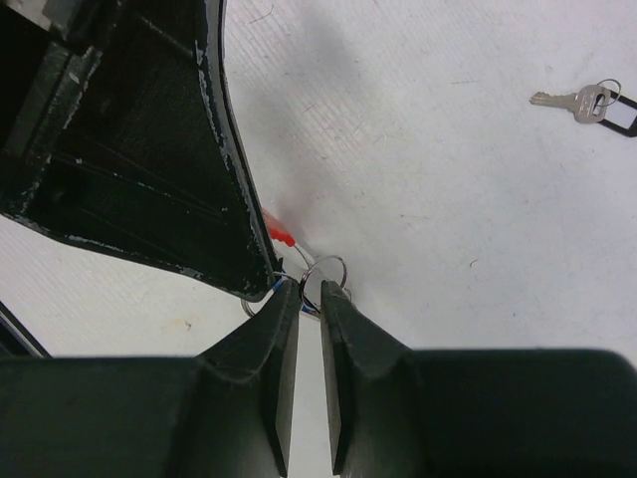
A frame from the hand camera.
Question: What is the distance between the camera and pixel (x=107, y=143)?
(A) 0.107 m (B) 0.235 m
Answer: A

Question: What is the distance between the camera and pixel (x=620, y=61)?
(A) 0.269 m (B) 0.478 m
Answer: A

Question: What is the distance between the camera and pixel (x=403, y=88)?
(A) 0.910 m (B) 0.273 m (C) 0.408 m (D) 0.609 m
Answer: B

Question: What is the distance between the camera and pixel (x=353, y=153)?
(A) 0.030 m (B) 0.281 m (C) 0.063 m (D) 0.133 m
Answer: B

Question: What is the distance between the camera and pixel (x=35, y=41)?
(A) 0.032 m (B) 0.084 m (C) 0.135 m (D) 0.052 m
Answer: B

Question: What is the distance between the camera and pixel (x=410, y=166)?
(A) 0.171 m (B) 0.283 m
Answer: B

